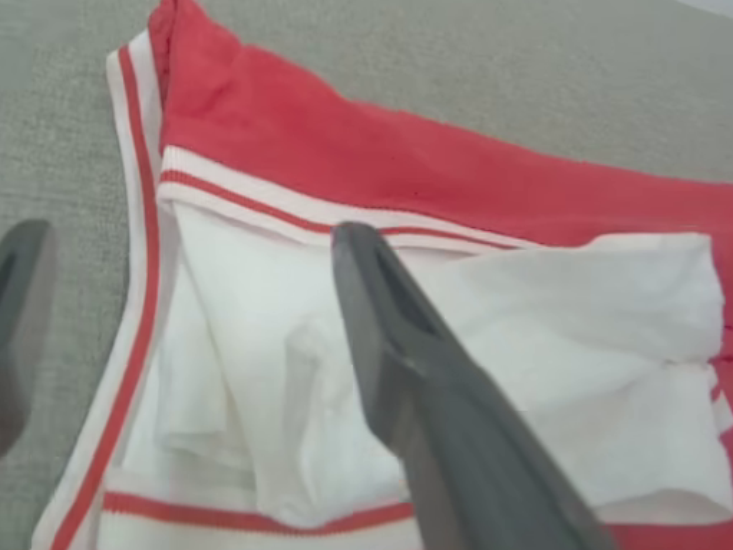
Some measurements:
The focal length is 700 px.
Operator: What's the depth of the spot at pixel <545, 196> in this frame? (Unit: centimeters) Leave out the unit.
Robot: 24.6
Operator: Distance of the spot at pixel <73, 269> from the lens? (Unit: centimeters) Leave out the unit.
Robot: 16.6
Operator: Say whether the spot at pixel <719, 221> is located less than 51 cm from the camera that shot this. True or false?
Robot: true
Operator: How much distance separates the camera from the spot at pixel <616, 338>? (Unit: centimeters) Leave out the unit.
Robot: 19.9
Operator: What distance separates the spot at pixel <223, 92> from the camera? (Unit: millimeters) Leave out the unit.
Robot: 185
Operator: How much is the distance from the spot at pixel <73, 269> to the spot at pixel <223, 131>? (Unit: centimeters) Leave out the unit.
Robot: 5.4
